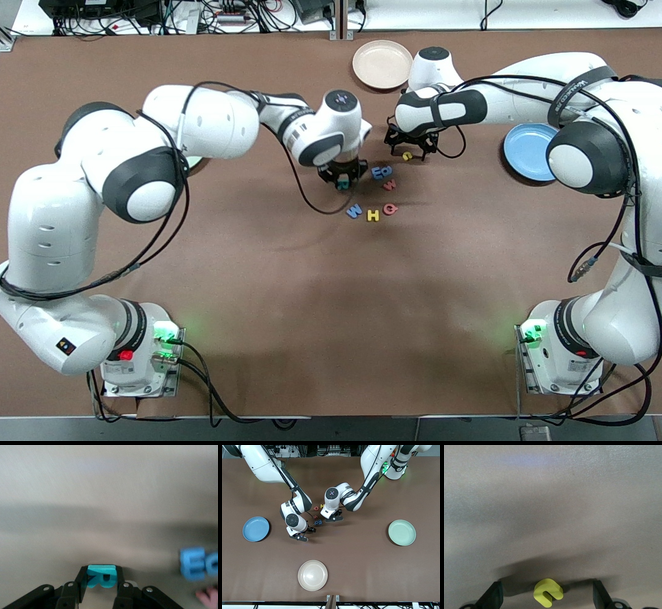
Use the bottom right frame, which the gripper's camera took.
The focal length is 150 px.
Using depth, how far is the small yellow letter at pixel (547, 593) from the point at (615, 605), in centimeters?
6.8
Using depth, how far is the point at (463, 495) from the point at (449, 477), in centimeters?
1.6
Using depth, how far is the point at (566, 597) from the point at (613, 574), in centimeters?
5.2
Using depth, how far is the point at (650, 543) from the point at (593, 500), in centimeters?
6.6
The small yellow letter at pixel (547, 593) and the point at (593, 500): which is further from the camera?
small yellow letter at pixel (547, 593)
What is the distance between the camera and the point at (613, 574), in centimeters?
14.3
